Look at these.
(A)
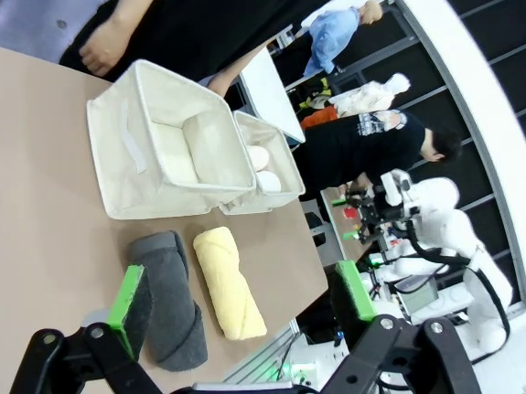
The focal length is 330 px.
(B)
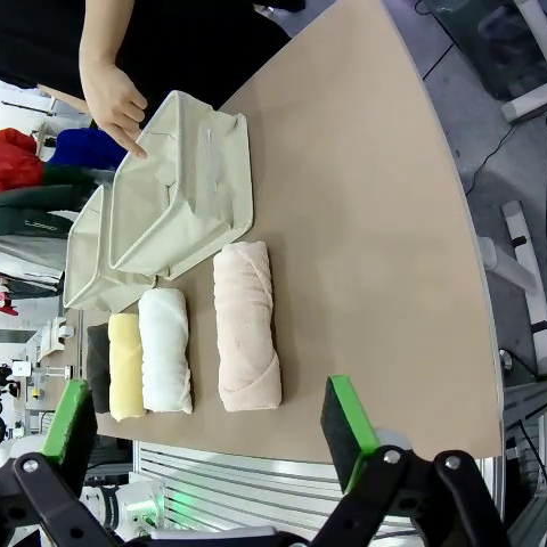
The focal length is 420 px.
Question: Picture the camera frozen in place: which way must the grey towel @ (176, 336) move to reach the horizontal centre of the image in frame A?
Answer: right

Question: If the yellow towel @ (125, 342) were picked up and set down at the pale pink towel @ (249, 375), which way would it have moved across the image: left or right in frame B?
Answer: right

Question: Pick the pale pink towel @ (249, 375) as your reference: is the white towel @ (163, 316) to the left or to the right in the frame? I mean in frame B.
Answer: left

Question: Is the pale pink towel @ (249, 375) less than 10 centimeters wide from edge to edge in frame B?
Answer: yes

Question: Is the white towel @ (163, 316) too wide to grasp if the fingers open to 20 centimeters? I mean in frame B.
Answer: no

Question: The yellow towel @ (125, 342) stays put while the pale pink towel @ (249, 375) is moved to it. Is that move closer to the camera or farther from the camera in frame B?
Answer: farther

